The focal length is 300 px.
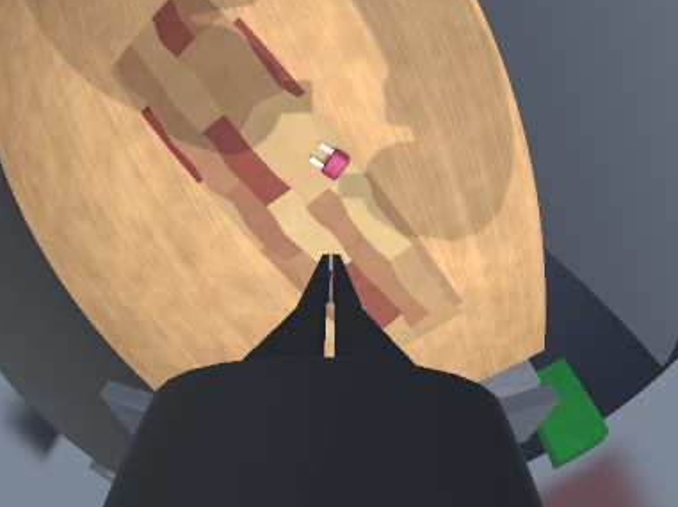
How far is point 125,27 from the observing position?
0.270m

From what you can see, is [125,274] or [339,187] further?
[125,274]

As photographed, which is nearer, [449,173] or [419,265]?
[449,173]

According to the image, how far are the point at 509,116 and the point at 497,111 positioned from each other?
0.075 ft

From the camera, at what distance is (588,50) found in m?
0.304

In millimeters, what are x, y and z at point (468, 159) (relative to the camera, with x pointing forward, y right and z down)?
(377, 183, -129)

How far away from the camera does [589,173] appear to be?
479mm

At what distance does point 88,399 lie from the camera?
459 millimetres

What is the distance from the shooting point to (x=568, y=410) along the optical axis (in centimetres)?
131.9

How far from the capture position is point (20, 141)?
1.100 ft

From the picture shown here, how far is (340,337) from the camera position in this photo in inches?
3.19

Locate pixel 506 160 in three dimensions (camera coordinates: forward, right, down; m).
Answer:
(0.376, 0.247, -0.130)

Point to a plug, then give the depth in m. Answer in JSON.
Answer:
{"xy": [333, 162], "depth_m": 0.363}

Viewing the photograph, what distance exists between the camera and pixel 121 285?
1.608 feet

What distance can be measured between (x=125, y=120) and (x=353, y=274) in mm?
436

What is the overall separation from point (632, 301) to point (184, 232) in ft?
3.046

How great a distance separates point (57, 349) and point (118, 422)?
0.738 ft
